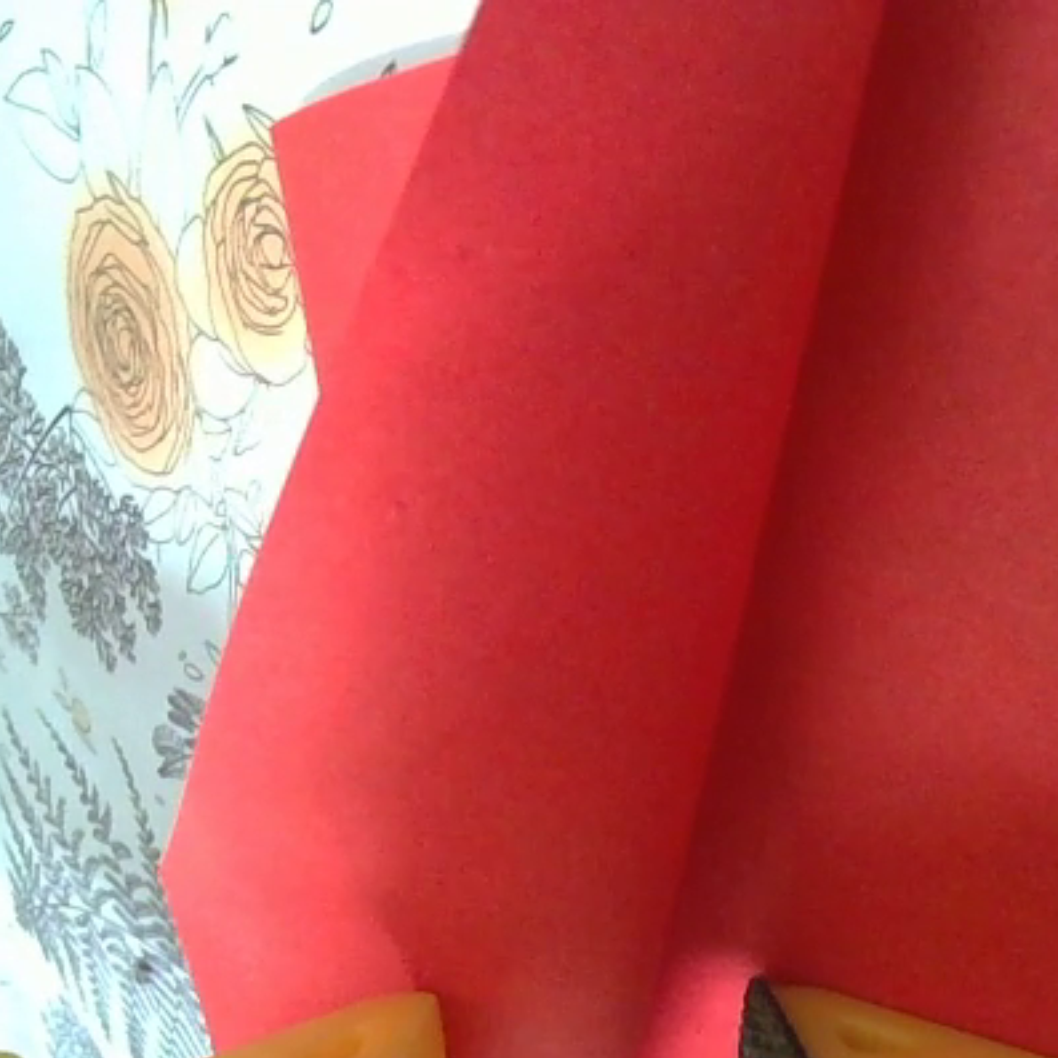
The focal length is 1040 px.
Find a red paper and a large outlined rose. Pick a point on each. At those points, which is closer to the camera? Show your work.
Red paper: pixel (1014, 784), depth ≈ 6.9 cm
Large outlined rose: pixel (123, 305), depth ≈ 14.6 cm
Depths: 6.9 < 14.6
Closer to the camera: red paper
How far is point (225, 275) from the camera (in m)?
0.124
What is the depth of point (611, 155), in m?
0.067
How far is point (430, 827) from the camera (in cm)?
8.3
